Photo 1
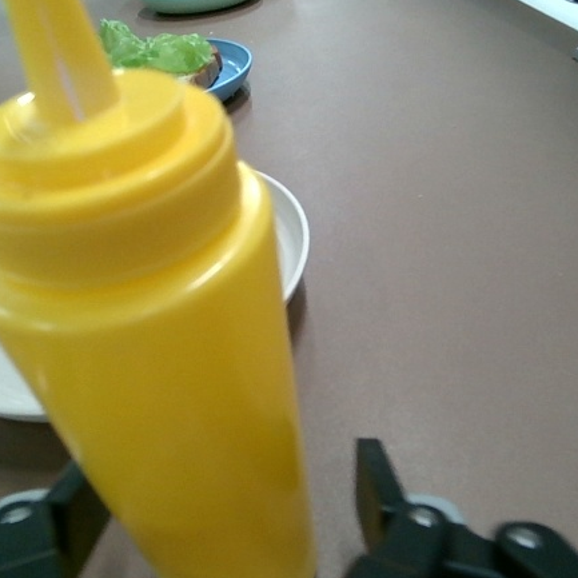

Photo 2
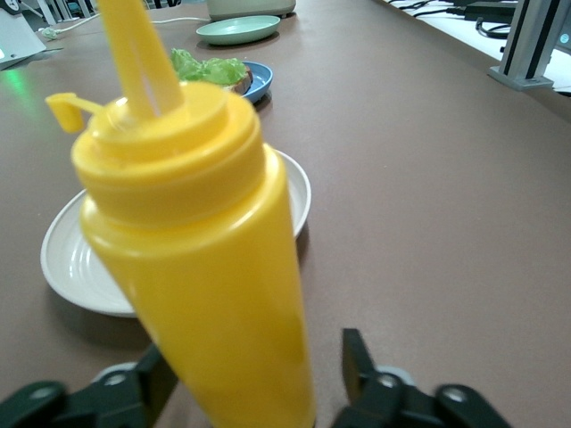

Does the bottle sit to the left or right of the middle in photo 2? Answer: Left
